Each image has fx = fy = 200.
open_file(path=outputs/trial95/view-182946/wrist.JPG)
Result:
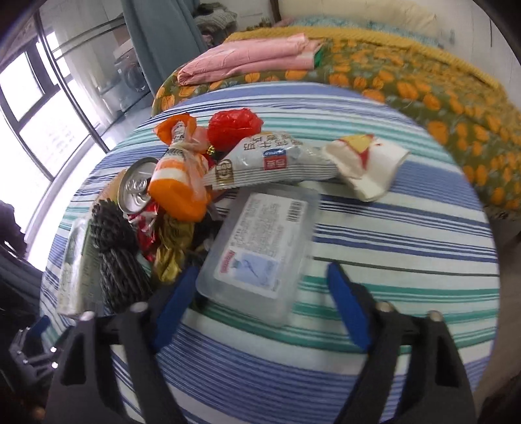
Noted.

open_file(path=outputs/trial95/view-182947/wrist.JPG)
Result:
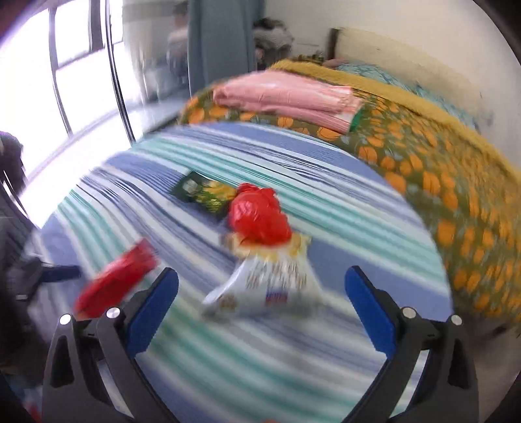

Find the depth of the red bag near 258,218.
~15.8 cm
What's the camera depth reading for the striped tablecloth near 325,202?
~24.9 cm
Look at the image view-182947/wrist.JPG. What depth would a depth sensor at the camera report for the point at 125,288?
~14.2 cm
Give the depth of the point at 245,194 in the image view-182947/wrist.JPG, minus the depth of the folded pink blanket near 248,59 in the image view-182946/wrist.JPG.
-17.3 cm
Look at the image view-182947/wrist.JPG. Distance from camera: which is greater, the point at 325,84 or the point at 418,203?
the point at 325,84
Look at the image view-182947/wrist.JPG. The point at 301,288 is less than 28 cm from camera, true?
yes
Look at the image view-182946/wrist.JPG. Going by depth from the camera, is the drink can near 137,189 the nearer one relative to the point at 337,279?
no
